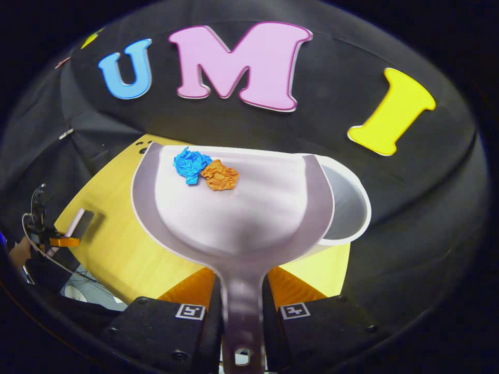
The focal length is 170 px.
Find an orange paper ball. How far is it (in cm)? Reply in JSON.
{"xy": [220, 175], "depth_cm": 19.1}
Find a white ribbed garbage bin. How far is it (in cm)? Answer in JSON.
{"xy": [346, 208], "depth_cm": 31.9}
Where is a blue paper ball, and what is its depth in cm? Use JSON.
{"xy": [190, 164], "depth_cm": 18.9}
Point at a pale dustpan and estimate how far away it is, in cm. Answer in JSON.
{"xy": [234, 218], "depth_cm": 17.6}
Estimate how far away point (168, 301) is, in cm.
6.6
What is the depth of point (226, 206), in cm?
18.3
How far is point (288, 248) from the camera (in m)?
0.146
